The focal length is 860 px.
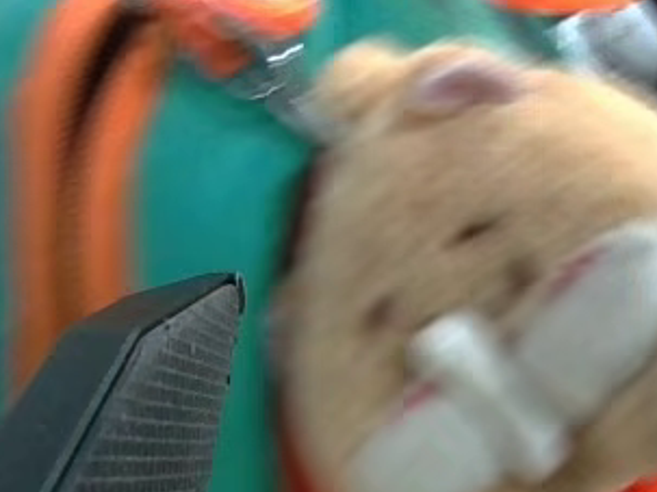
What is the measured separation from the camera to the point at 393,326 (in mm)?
126

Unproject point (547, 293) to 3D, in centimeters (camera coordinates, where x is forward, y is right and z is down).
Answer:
(12.0, 3.1, 0.7)

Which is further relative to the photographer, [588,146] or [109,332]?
[588,146]

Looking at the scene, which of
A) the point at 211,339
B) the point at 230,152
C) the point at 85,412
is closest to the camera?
the point at 85,412

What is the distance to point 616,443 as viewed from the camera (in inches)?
4.69

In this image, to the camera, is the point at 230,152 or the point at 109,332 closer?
the point at 109,332

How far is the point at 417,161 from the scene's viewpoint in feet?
0.425

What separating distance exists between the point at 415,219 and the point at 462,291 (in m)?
0.013

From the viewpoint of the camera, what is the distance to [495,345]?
121 mm

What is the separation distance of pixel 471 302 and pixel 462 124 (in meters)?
0.027

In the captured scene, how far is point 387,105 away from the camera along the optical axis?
0.136 meters

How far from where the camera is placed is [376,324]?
5.01 inches

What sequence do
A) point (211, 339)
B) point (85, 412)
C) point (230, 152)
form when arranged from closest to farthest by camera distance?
point (85, 412)
point (211, 339)
point (230, 152)

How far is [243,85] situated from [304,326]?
40 millimetres

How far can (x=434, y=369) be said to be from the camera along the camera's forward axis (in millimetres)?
123

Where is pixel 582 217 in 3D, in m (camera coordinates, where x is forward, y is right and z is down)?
(0.119, 0.036, -0.004)

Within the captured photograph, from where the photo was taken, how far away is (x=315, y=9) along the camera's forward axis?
0.147 metres

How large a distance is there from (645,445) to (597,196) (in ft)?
0.122

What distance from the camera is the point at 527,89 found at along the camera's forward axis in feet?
0.425

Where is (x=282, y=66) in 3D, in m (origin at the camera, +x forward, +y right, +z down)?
(0.141, -0.007, -0.029)

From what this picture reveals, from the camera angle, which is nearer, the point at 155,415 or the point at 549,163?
the point at 155,415

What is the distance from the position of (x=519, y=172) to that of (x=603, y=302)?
2.3cm
